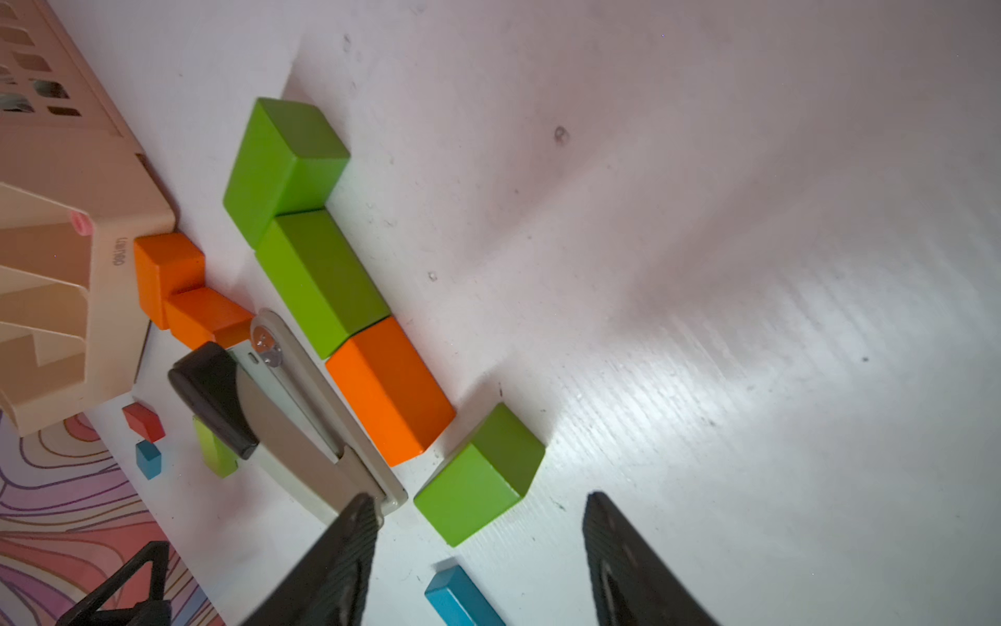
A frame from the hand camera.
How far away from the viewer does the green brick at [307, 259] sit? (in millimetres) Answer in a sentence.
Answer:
In camera coordinates, the green brick at [307, 259] has a depth of 161mm.
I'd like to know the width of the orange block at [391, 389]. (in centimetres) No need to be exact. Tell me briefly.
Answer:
The breadth of the orange block at [391, 389] is about 4cm.
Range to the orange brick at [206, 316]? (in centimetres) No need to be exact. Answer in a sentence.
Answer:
The range from the camera to the orange brick at [206, 316] is 24cm.
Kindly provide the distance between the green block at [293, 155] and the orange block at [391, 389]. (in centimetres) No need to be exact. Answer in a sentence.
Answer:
The vector from the green block at [293, 155] to the orange block at [391, 389] has a length of 10cm.
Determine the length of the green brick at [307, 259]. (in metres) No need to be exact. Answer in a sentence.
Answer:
The longest visible dimension of the green brick at [307, 259] is 0.06m.
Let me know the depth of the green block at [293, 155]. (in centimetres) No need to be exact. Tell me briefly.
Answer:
The green block at [293, 155] sits 14cm from the camera.
